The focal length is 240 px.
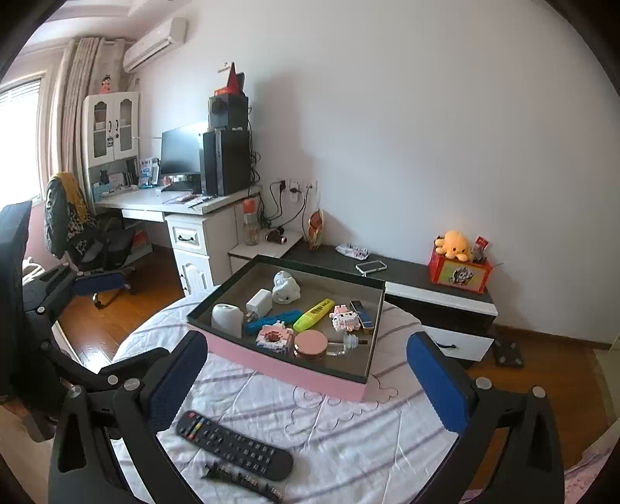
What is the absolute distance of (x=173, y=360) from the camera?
0.251 ft

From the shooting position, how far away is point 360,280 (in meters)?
0.455

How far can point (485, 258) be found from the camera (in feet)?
3.396

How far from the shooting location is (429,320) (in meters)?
1.032

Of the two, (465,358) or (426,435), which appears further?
(465,358)

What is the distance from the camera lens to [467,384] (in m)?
0.062

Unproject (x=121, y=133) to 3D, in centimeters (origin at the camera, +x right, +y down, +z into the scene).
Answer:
(-169.8, -121.9, 144.8)

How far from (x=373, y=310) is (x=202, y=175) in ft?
3.756

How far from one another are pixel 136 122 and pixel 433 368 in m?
2.638

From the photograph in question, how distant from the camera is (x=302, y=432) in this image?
0.237 meters

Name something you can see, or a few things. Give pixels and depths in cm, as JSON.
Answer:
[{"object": "highlighter", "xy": [314, 309], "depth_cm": 42.1}, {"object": "box", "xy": [271, 364], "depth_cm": 29.6}, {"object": "compact", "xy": [310, 344], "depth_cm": 30.3}, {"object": "charger", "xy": [259, 302], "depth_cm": 39.5}, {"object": "remote", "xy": [232, 446], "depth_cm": 20.4}]

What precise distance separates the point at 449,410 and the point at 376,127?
1304 mm

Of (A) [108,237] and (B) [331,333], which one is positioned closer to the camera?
(B) [331,333]

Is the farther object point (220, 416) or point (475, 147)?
point (475, 147)

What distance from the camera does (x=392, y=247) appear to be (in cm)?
132.0

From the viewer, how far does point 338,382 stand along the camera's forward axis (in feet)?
0.875

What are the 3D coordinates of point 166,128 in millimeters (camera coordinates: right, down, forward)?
(-1160, -1141, 1507)

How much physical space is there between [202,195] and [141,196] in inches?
26.58
